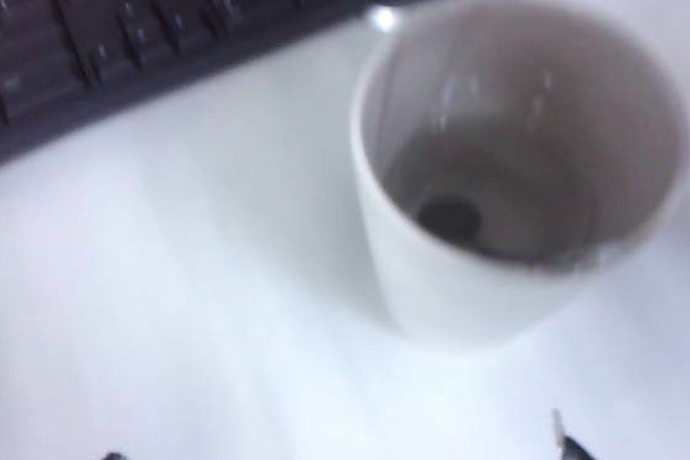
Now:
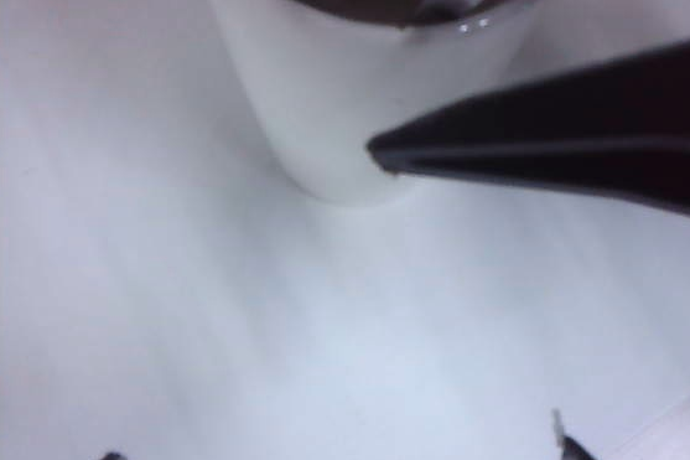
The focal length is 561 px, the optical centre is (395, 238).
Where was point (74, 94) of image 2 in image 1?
[223, 249]
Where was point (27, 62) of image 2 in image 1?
[188, 221]
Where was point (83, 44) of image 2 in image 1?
[233, 206]
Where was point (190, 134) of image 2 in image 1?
[314, 284]
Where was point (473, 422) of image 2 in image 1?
out of view
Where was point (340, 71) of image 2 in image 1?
[471, 286]
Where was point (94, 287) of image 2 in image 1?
[227, 420]
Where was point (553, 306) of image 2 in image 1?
out of view
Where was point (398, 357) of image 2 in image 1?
out of view
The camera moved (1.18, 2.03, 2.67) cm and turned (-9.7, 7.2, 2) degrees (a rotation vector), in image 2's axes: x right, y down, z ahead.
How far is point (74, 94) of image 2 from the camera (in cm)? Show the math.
Same point in image 1: (223, 249)
Lens distortion: small
With the camera's turn undone = (223, 249) rotated by (9.7, -7.2, -2) degrees = (139, 159)
Disparity in x = 139 - 74 = 65 px
Pixels from centre = 139 - 395 = -256 px
Depth = (focal length * move right - pixels from centre * move ahead) / disparity = (561 * 1.18 - (-256) * 2.67) / 65 = (661.98 - (-683.52)) / 65 = 1345.5 / 65 = 20.7 cm
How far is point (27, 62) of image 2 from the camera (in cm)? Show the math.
Same point in image 1: (188, 221)
Lens distortion: small
With the camera's turn undone = (188, 221) rotated by (9.7, -7.2, -2) degrees = (96, 130)
Disparity in x = 96 - 27 = 69 px
Pixels from centre = 96 - 395 = -299 px
Depth = (focal length * move right - pixels from centre * move ahead) / disparity = (561 * 1.18 - (-299) * 2.67) / 69 = (661.98 - (-798.33)) / 69 = 1460.31 / 69 = 21.2 cm
